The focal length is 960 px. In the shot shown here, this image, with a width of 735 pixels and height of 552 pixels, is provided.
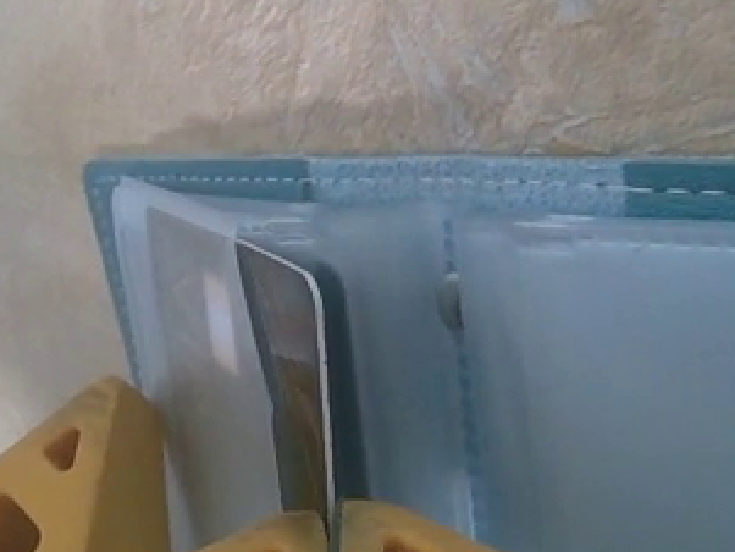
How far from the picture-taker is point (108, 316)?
17.2 centimetres

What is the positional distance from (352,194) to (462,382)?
25 millimetres

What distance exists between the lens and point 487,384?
0.100 m

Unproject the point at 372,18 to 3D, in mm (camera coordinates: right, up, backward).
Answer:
(0, 28, -102)

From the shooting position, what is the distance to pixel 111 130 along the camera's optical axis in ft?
0.493

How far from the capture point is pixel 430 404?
0.106m

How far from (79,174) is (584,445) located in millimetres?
104

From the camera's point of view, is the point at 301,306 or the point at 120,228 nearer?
the point at 301,306

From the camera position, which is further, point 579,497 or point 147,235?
point 147,235

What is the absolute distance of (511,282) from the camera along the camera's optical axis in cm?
9.3

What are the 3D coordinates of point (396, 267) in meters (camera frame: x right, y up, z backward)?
(0.003, 0.001, -0.102)

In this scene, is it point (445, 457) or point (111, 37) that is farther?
point (111, 37)

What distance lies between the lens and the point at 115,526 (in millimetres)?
127

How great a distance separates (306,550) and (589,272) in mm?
34

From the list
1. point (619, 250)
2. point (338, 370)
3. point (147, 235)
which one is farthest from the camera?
point (147, 235)

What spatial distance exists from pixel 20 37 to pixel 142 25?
1.60 inches

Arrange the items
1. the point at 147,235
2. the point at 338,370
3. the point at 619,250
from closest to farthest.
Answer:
the point at 619,250 → the point at 338,370 → the point at 147,235

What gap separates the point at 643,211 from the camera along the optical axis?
0.272ft

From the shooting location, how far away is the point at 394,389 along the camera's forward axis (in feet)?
0.348

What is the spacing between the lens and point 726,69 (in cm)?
7.6

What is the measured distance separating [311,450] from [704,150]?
5.4cm

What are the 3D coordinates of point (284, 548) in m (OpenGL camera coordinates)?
(-0.007, -0.023, -0.084)

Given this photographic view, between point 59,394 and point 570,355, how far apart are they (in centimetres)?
13.9
